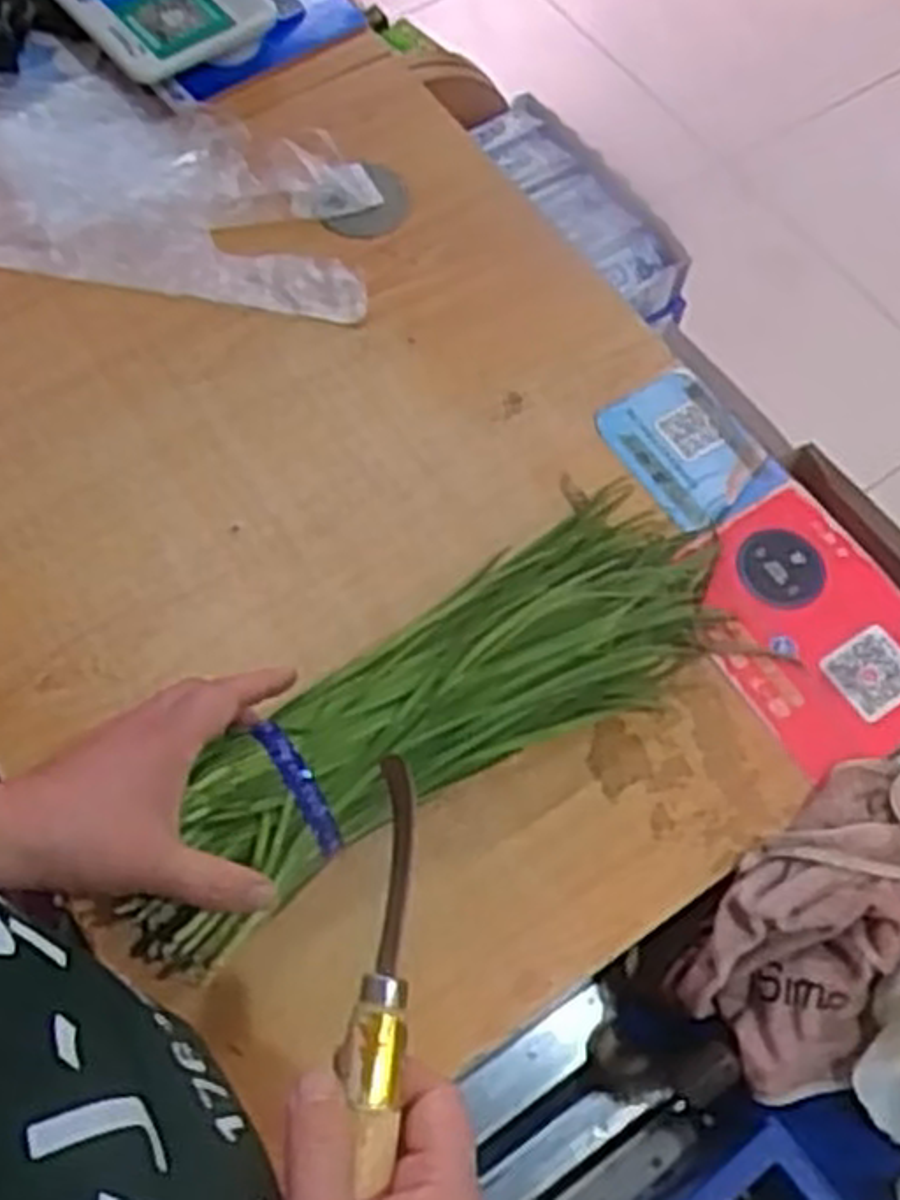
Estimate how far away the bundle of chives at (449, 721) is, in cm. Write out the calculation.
Opposite edges: (120, 920), (712, 536)
Physical size ~ 36.3 cm
Size in pixels = sqrt((712 - 120)**2 + (920 - 536)**2) = 706 px
Focal length ~ 1250 px
Distance = focal length * physical size / size in pixels = 1250 * 36.3 / 706 = 64.3 cm
